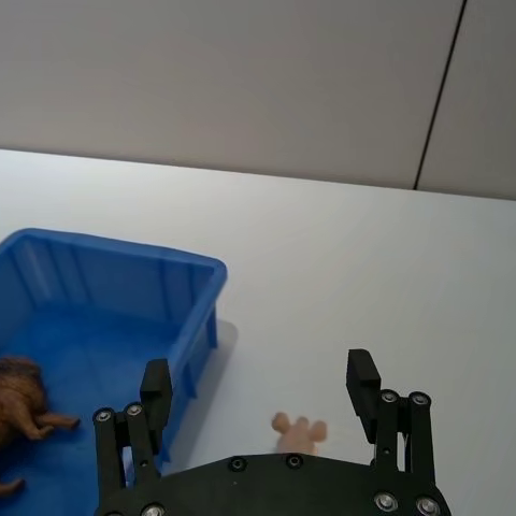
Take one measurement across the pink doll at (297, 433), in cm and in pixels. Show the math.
Actual size ≈ 3.5 cm
Edge pixels: (275, 431), (327, 436)
Size in the image = √((327 − 275)² + (436 − 431)²) = 52 px
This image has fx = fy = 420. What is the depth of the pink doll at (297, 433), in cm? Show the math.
Depth = focal length × actual size / size in the image = 420 × 3.5 / 52 = 28.3 cm
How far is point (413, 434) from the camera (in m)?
0.138
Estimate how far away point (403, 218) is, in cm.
48.4
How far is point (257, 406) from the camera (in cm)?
30.4
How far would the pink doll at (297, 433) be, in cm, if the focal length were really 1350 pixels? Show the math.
Depth = focal length × actual size / size in the image = 1350 × 3.5 / 52 = 90.9 cm
